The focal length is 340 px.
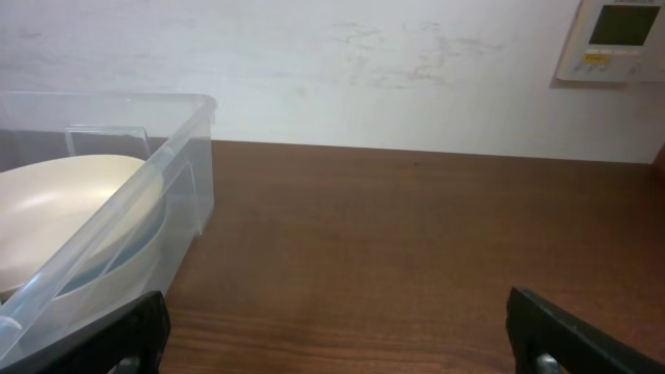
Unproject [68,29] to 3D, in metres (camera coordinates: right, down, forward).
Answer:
(-0.435, -0.261, 0.556)

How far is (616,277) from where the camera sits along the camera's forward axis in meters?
0.351

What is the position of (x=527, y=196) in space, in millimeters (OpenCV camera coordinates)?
(288, 16, 488)

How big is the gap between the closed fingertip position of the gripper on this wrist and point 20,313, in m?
0.127

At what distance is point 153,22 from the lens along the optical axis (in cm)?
54.4

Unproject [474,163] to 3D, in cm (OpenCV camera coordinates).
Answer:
(25.0, -3.9, 58.0)

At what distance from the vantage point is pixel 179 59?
56.9 centimetres

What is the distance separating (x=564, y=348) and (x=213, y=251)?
1.126 ft

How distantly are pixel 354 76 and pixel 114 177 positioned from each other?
38.3cm

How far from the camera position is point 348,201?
1.515 ft

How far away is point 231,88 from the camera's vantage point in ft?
1.928

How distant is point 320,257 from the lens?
36.3cm

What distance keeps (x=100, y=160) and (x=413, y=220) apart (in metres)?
0.368

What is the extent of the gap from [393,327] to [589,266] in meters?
0.243

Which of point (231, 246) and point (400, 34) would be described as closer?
point (231, 246)

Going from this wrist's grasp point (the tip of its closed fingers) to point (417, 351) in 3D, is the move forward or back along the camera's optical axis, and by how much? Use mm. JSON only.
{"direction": "forward", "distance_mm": 175}

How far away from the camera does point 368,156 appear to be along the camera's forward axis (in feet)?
1.937

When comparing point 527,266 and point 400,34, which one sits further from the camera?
point 400,34

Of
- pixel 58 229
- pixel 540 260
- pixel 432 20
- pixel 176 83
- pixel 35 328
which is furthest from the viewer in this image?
pixel 176 83

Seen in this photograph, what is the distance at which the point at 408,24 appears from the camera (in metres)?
0.519

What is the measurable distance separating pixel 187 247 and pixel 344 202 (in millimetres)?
203

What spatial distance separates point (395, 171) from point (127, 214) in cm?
40.4

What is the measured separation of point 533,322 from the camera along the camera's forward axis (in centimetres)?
8.1

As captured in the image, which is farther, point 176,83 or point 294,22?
point 176,83

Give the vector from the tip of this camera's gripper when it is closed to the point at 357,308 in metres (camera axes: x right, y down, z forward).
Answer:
(0.026, 0.076, 0.210)

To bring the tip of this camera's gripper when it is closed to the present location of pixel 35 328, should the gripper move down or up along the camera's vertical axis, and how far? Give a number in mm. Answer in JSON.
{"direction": "down", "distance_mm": 36}

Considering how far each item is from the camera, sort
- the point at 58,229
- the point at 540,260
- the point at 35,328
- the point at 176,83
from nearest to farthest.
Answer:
1. the point at 35,328
2. the point at 58,229
3. the point at 540,260
4. the point at 176,83
